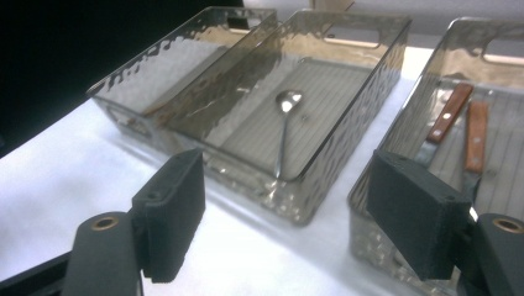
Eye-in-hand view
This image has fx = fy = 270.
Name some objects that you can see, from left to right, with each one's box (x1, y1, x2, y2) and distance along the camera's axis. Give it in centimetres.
gray plastic basket: [88, 7, 278, 152]; 51.7 cm
gray plastic basket: [157, 11, 410, 224]; 39.6 cm
metal spoon: [274, 90, 303, 178]; 36.9 cm
gray plastic basket: [349, 17, 524, 295]; 28.9 cm
wooden handled knife: [414, 83, 473, 168]; 29.8 cm
wooden handled knife: [463, 101, 488, 202]; 27.4 cm

